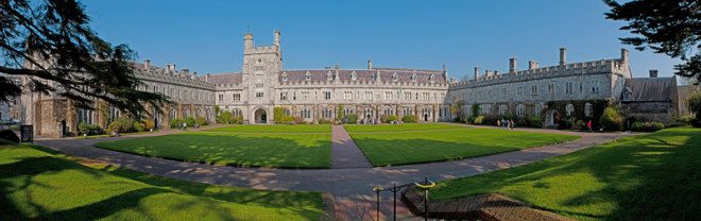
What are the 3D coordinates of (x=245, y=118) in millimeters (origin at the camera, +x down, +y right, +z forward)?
(1448, -19015, 57656)

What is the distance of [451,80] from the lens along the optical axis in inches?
2606

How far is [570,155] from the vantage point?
1487 centimetres

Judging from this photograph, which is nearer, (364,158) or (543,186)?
(543,186)

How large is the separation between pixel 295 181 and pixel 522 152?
12623 millimetres

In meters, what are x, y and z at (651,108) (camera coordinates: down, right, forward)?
(-0.17, 31.89, 33.59)

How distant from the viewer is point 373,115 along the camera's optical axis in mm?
58781

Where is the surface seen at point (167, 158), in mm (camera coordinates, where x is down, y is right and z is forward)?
(2342, -8880, 15375)

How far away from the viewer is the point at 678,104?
3388cm

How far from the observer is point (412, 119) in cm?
5628

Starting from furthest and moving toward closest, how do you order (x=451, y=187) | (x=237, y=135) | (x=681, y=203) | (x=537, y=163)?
(x=237, y=135) > (x=537, y=163) > (x=451, y=187) > (x=681, y=203)

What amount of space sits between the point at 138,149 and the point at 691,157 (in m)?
23.0

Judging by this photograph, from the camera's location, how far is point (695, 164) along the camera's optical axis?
21.2 feet

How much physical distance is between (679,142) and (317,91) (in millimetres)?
50024

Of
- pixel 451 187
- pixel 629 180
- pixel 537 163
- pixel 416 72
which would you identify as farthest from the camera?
pixel 416 72

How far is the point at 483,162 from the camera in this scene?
14219 mm

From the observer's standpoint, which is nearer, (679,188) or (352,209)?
(679,188)

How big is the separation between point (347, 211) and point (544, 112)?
1678 inches

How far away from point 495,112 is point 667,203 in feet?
160

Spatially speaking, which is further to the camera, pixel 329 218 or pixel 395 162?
pixel 395 162

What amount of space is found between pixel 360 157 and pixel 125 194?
36.9 feet

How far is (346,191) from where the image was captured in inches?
380

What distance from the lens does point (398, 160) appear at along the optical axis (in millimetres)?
14203
